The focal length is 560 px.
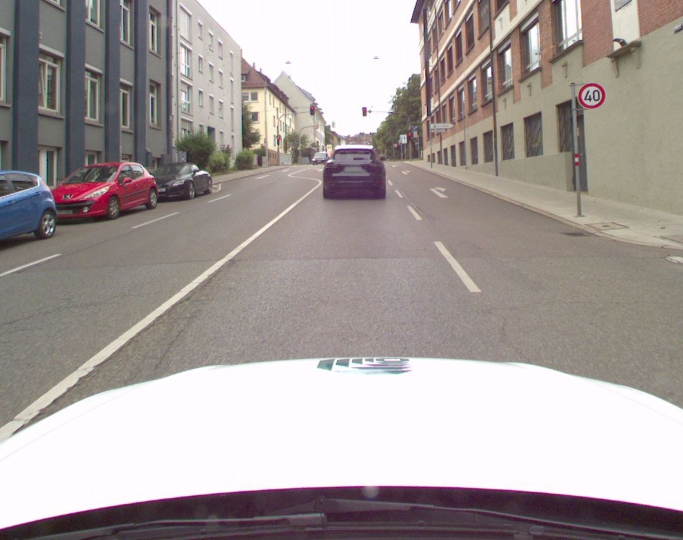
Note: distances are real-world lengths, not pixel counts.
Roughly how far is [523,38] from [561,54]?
5323mm

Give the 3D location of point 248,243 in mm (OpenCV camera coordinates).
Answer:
(-1547, -462, 9517)

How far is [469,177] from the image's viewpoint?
27520 millimetres

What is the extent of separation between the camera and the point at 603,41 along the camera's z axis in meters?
13.9

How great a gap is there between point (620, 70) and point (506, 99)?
1123cm

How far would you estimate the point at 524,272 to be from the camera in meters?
6.93

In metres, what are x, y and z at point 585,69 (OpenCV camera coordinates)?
(7.03, -5.59, 15.24)

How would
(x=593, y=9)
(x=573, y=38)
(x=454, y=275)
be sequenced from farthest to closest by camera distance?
(x=573, y=38) → (x=593, y=9) → (x=454, y=275)

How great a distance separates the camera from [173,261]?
8292 mm

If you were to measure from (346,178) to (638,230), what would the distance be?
27.8ft

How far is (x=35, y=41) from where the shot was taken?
17086 mm

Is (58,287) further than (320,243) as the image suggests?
No

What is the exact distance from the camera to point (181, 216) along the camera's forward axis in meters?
14.6

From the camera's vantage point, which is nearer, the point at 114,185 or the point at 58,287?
the point at 58,287

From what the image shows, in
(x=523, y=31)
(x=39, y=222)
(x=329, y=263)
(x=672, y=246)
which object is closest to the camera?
(x=329, y=263)

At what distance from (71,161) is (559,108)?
17.0 m

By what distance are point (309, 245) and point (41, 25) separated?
14705 millimetres

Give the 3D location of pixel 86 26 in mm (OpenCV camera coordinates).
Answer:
(-9748, -9067, 20281)

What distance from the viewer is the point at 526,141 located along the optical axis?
72.2 feet

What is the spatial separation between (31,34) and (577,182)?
17.9 meters

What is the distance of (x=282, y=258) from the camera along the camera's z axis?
8283 mm

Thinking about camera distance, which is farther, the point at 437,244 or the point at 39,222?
the point at 39,222

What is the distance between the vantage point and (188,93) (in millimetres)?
41571
